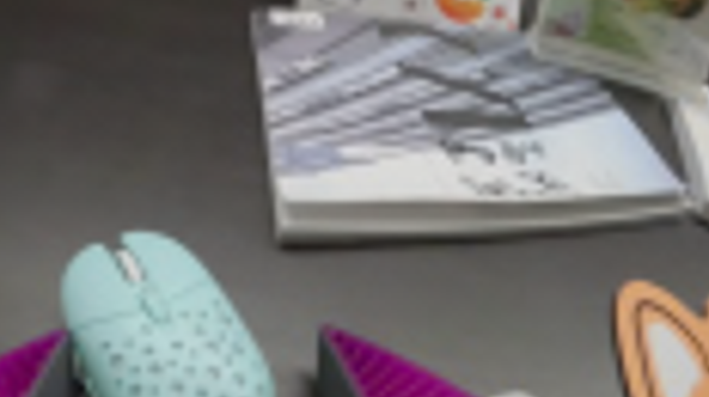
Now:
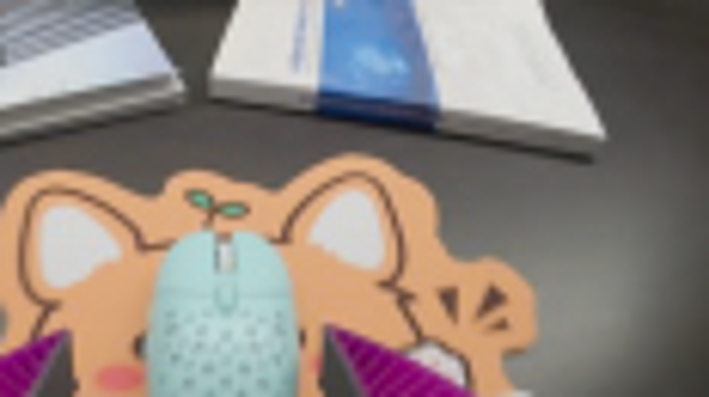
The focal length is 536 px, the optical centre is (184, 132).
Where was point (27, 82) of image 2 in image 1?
[574, 162]
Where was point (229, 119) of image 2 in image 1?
[708, 240]
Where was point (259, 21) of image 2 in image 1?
[705, 141]
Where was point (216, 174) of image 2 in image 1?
out of view
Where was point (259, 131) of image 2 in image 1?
out of view
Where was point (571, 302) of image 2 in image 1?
out of view
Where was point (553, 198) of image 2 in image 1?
out of view
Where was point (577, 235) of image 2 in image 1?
out of view
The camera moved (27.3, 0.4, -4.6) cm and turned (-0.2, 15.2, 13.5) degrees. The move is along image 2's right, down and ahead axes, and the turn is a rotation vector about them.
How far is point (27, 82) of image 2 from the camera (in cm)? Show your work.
Match in image 1: (574, 162)
Lens distortion: too large to triangulate
Depth by eye ≈ 36.8 cm
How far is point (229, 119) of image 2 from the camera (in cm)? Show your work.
Match in image 1: (708, 240)
Lens distortion: too large to triangulate
Depth by eye ≈ 35.1 cm
